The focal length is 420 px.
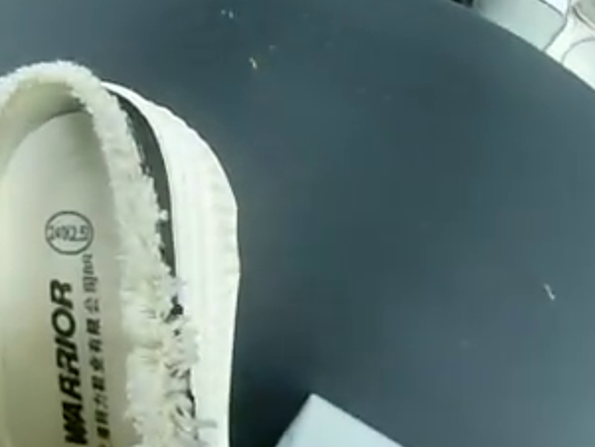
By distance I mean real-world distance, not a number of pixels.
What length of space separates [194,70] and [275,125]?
9.9cm

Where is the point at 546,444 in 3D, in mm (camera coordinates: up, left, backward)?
(-175, -240, -293)

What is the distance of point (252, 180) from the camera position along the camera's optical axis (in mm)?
353

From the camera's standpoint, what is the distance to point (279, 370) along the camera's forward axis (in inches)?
13.14

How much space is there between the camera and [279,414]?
32.9cm

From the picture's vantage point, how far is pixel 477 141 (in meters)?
0.332

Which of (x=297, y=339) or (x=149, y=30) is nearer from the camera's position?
(x=297, y=339)

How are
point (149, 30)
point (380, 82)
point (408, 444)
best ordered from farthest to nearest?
1. point (149, 30)
2. point (380, 82)
3. point (408, 444)

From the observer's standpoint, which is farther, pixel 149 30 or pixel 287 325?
pixel 149 30

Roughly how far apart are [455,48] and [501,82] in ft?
0.161

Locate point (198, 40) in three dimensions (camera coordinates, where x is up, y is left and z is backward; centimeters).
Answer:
(18.3, 8.5, -37.6)

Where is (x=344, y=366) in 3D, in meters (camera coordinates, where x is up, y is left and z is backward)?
(-0.114, -0.042, -0.327)

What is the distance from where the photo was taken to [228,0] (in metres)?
0.377

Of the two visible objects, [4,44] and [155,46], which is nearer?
[155,46]

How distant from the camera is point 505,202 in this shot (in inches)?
12.75

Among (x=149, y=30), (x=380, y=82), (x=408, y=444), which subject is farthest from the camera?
(x=149, y=30)

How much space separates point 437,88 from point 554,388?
27.2cm

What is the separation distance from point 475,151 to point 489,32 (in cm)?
12.7

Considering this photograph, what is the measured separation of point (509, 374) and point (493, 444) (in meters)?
0.062

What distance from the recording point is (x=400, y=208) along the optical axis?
1.100ft

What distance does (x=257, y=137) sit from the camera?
357 mm

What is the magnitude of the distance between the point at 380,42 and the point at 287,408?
0.332 metres

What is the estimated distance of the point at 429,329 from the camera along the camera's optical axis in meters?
0.321
